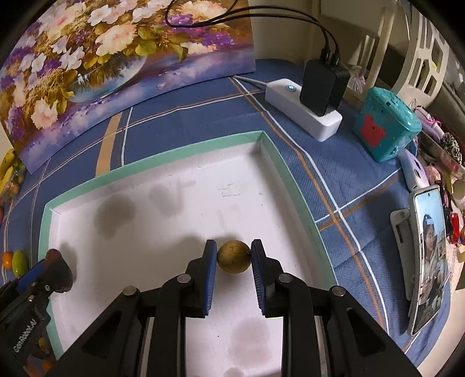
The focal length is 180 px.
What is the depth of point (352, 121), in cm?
22.1
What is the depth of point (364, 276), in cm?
12.3
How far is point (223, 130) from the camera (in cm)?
20.9
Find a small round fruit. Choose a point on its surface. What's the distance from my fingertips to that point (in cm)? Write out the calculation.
Where the fingertips would meet: pixel (233, 248), depth ≈ 12.9 cm
Small round fruit: pixel (234, 256), depth ≈ 12.1 cm
Forward = object depth - fingertip depth = 12.1 - 12.9 = -0.8 cm
Right of the fingertips ≈ 0.1 cm
Down from the fingertips ≈ 0.4 cm
Total distance = sqrt(forward^2 + right^2 + down^2) = sqrt((-0.8)^2 + 0.1^2 + 0.4^2) = 0.9 cm
